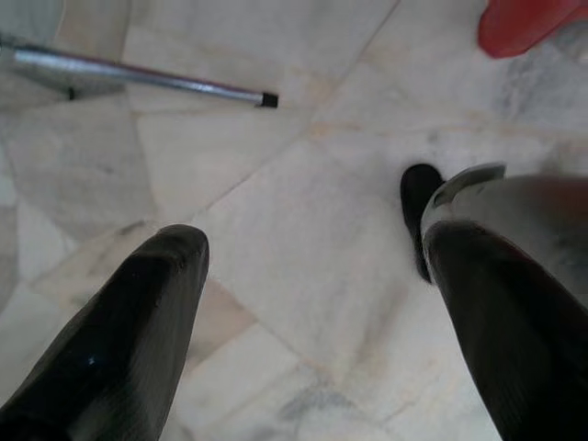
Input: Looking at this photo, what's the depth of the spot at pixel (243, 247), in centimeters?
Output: 68.3 cm
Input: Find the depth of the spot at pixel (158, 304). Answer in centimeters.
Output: 6.5 cm
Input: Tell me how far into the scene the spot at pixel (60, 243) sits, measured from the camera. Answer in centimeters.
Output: 76.3 cm
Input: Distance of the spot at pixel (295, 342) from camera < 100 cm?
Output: Yes
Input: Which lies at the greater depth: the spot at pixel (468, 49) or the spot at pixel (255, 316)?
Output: The spot at pixel (255, 316)
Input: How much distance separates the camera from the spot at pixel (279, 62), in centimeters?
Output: 61.4 cm
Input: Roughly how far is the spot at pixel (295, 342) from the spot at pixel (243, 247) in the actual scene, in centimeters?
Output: 19.9 cm
